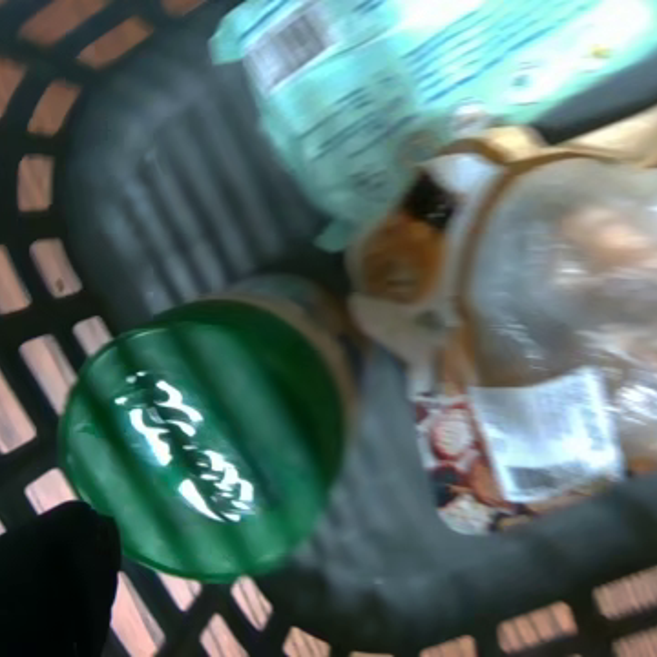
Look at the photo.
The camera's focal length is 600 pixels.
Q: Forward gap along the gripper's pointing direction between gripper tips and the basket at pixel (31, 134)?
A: 11.7 centimeters ahead.
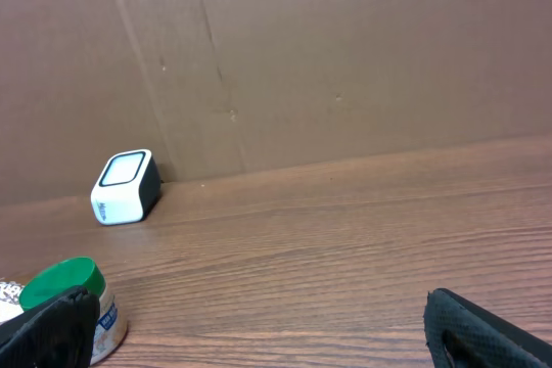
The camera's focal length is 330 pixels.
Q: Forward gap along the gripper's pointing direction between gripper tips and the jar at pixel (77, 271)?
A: 17.5 centimeters ahead.
